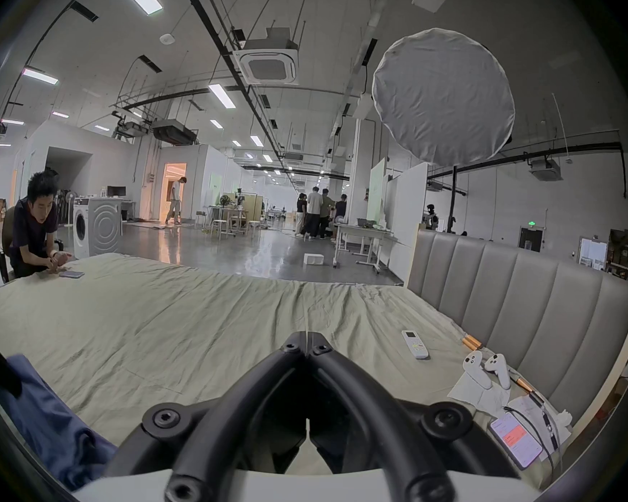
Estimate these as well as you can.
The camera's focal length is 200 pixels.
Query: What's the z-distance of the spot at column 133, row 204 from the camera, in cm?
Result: Roughly 527.3 cm.
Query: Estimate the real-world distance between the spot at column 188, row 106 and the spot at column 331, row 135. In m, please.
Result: Roughly 5.445 m.
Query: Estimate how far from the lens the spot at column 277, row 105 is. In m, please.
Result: Roughly 6.119 m.
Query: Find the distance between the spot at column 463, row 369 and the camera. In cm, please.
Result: Roughly 41.4 cm.
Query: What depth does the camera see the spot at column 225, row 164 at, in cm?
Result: Roughly 705.9 cm.
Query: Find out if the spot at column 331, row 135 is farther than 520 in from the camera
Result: No.
